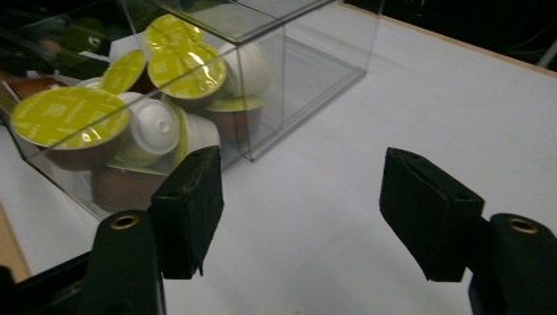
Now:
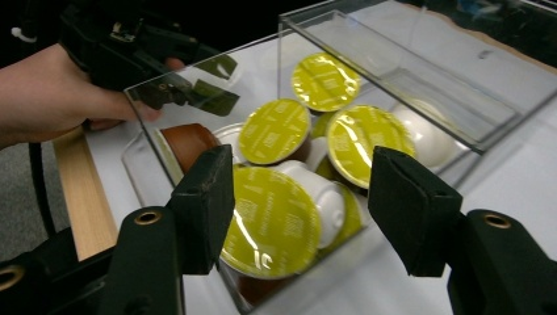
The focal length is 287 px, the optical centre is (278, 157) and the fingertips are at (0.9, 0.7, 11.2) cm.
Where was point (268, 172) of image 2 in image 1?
[88, 90]
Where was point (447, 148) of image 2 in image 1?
[262, 68]
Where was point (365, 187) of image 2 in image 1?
[183, 98]
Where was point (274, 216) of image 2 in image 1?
[81, 112]
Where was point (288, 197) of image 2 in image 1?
[100, 102]
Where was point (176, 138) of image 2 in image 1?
[24, 87]
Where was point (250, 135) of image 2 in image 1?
[103, 84]
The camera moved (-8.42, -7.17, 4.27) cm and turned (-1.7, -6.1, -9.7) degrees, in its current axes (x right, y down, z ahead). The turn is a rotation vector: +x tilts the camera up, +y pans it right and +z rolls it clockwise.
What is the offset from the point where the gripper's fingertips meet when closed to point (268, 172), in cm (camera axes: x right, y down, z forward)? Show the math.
In image 1: (88, 90)
Lens distortion: small
Corrected for the turn = (88, 90) rotated by (1.7, 6.1, 9.7) degrees = (141, 58)
Shift in x = 141 - 268 = -127 px
Pixels from centre = 141 - 278 = -137 px
Depth = (focal length × move right - pixels from centre × move ahead) / shift = (287 × (-8.42) - (-137) × 4.27) / (-127) = (-2416.54 - (-584.99)) / (-127) = -1831.55 / (-127) = 14.4 cm
Right of the camera = (x - centre x) × depth / focal length = (268 - 278) × 14.4 / 287 = -0.5 cm
Down from the camera = (y - centre y) × depth / focal length = (172 - 157) × 14.4 / 287 = 0.8 cm
Offset = (right, down, depth) - fingertips = (-0.5, 0.8, 14.4) - (0.9, 0.7, 11.2) = (-1.4, 0.1, 3.2) cm
Would the fingertips close on that exact spot? no
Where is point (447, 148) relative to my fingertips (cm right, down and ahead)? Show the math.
In image 1: (262, 68)
Lens distortion: small
Corrected for the turn = (262, 68) rotated by (1.7, 6.1, 9.7) degrees = (309, 60)
Shift in x = 309 - 447 = -138 px
Pixels from centre = 309 - 278 = 31 px
Depth = (focal length × move right - pixels from centre × move ahead) / shift = (287 × (-8.42) - 31 × 4.27) / (-138) = (-2416.54 - 132.37) / (-138) = -2548.91 / (-138) = 18.5 cm
Right of the camera = (x - centre x) × depth / focal length = (447 - 278) × 18.5 / 287 = 10.9 cm
Down from the camera = (y - centre y) × depth / focal length = (148 - 157) × 18.5 / 287 = -0.6 cm
Offset = (right, down, depth) - fingertips = (10.9, -0.6, 18.5) - (0.9, 0.7, 11.2) = (10.0, -1.3, 7.3) cm
Would the fingertips close on that exact spot? no
